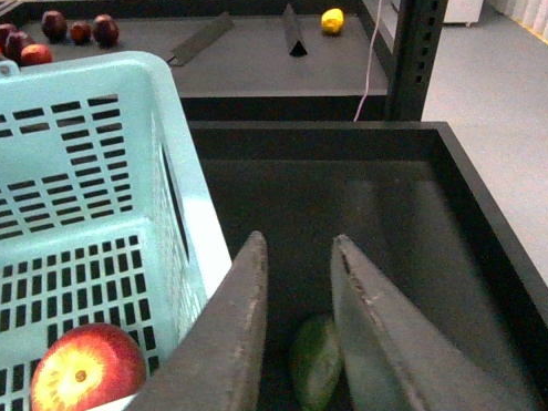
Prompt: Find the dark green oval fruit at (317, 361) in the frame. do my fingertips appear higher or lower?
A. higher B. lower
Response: A

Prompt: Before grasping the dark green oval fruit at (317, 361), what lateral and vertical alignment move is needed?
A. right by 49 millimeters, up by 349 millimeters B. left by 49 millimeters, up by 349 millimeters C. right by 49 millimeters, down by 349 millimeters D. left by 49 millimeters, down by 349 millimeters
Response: C

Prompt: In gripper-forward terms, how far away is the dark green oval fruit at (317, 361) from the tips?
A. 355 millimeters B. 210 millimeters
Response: B

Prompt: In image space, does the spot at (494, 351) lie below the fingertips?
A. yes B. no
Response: A

